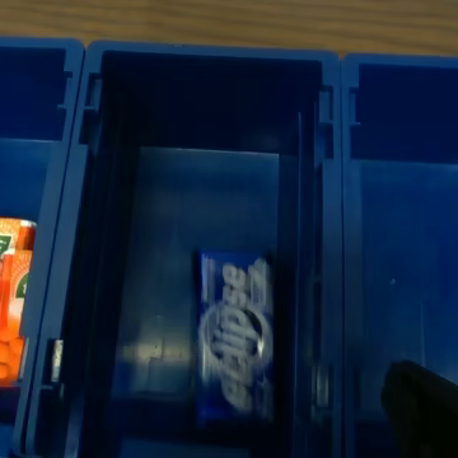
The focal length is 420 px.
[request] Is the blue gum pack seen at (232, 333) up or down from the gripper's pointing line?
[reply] The gripper should go down.
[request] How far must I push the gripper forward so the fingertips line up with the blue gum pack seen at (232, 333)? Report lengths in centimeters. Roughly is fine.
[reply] 7cm or so.
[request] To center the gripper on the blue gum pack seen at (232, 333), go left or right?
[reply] Right.
